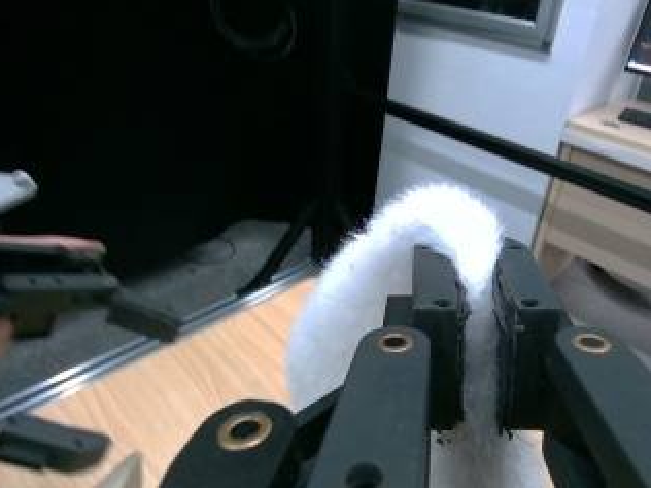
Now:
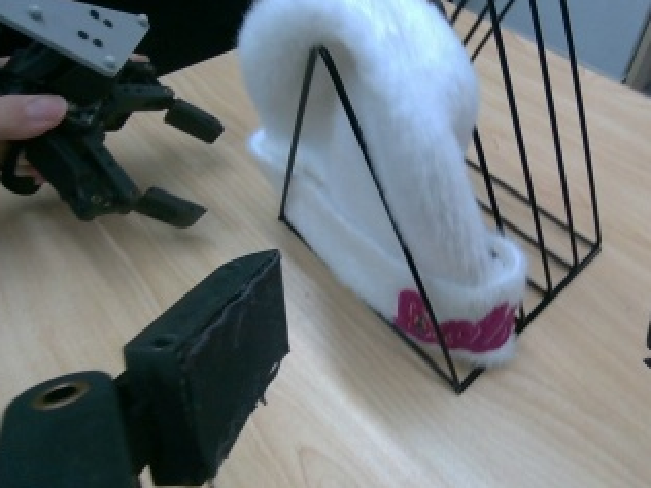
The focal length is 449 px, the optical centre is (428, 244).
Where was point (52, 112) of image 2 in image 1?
out of view
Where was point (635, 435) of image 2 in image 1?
out of view
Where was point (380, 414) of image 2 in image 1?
out of view
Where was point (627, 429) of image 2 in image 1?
out of view
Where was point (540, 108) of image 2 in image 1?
hidden
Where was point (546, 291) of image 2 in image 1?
out of view
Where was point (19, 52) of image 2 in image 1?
out of view
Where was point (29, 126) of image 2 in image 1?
out of view
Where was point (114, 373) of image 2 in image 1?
out of view
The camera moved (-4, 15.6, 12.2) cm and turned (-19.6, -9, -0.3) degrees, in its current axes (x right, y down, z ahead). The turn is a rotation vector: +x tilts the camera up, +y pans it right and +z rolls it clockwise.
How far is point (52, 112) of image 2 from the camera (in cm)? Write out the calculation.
In image 1: out of view, so can't triangulate
Depth by eye ≈ 25.8 cm
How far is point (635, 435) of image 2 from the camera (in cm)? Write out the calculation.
In image 1: out of view, so can't triangulate
Depth by eye ≈ 25.6 cm
